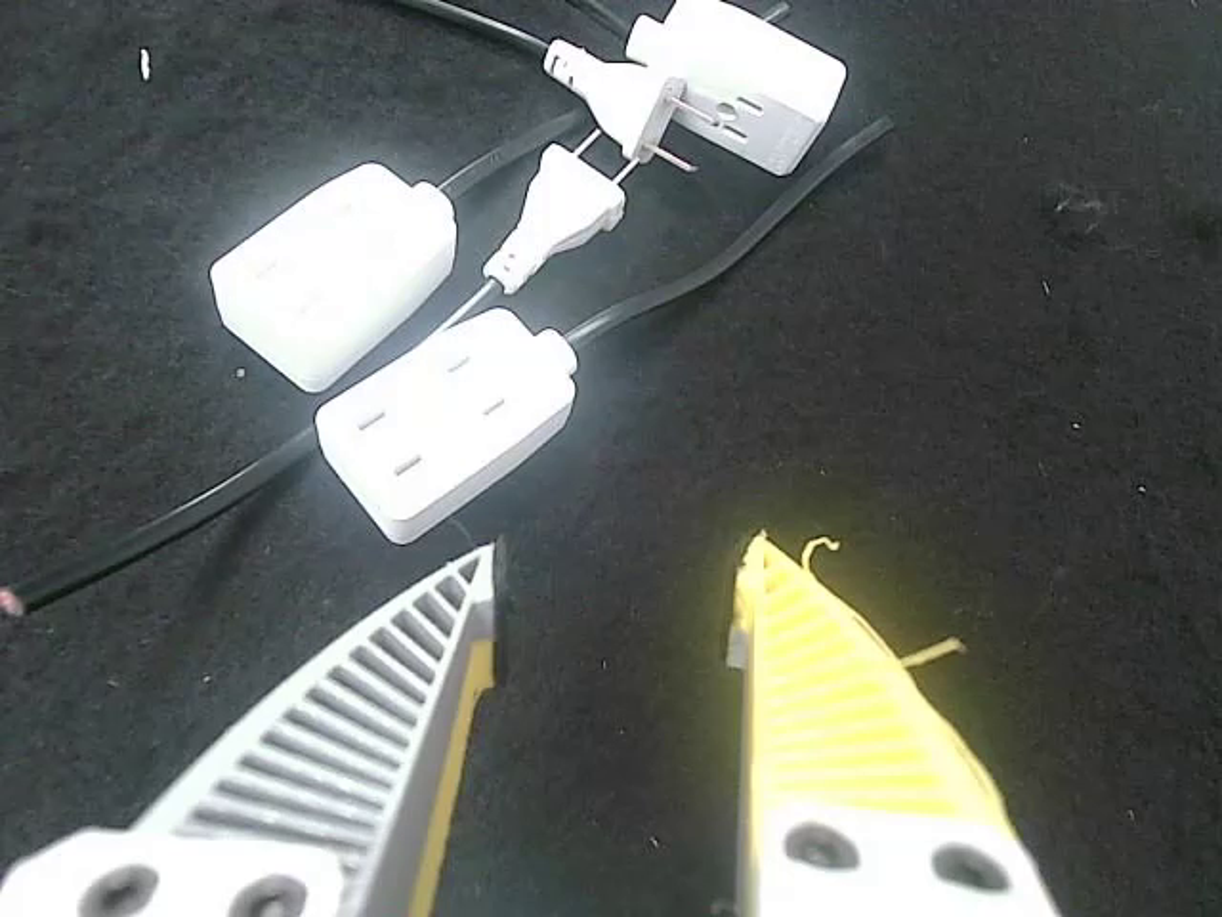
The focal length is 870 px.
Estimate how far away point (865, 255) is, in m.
0.241
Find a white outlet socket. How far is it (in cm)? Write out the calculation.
Location: (445, 419)
Opposite edges: (346, 488), (567, 340)
Size in pixels = sqrt((567 - 346)^2 + (488 - 340)^2) = 266 px
True size: about 5.7 cm
Distance from the camera = focal length * true size / size in pixels = 870 * 5.7 / 266 = 18.6 cm
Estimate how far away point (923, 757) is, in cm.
8.9
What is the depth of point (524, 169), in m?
0.227
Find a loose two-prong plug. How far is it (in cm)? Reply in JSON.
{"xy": [611, 94], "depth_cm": 22.5}
